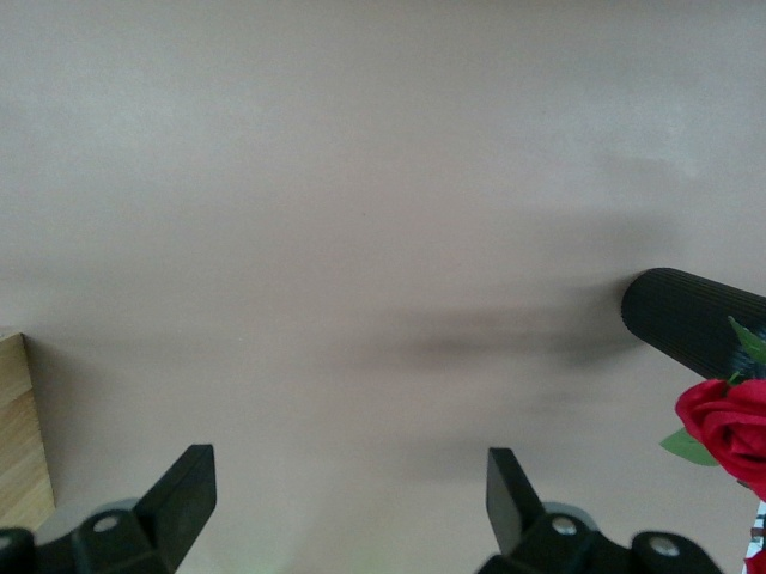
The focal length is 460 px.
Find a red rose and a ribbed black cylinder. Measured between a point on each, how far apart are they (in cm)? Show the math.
Red rose: pixel (729, 421), depth: about 23.7 cm
Ribbed black cylinder: pixel (691, 321), depth: about 44.8 cm
Difference in the image plane: about 12.6 cm
Depth difference = 44.8 - 23.7 = 21.1 cm
Distance = sqrt(difference in the image plane^2 + depth difference^2) = sqrt(12.6^2 + 21.1^2) = 24.6 cm
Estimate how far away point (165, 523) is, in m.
0.115
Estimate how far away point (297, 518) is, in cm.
64.8
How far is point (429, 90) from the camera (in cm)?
51.8
